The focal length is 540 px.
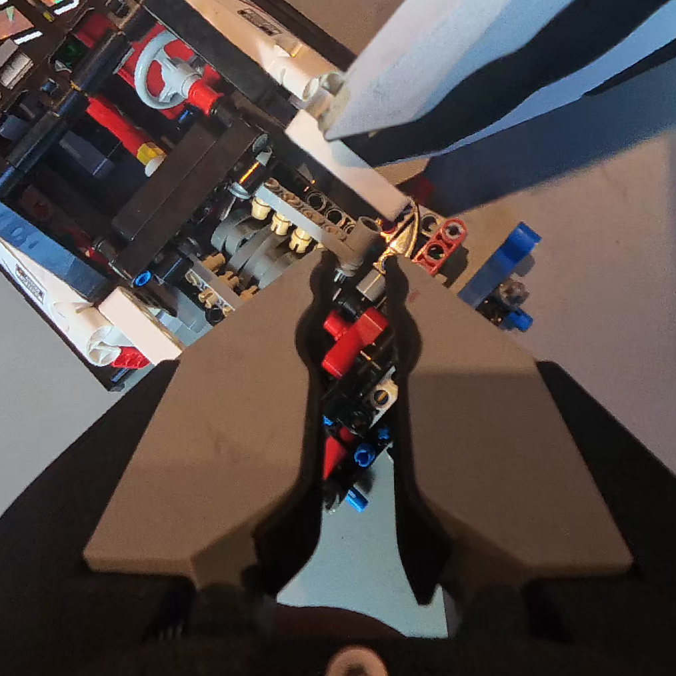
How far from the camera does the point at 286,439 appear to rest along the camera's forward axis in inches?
3.20

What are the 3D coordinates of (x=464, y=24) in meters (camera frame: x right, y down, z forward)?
(0.026, -0.063, 0.103)

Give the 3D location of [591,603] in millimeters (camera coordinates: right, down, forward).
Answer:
(29, 29, 61)

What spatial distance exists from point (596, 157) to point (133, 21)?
144 mm

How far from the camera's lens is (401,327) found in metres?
0.11

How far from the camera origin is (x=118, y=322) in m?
0.15

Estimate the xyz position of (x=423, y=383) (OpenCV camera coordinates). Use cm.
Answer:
(1.5, 0.7, 9.0)

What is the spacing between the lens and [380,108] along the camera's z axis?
124 mm

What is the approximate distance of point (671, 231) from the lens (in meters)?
0.17

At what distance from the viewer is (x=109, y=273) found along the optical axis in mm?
148

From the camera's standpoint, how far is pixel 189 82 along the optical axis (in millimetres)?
142

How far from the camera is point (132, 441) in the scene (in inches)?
3.22

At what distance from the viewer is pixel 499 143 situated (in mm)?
178
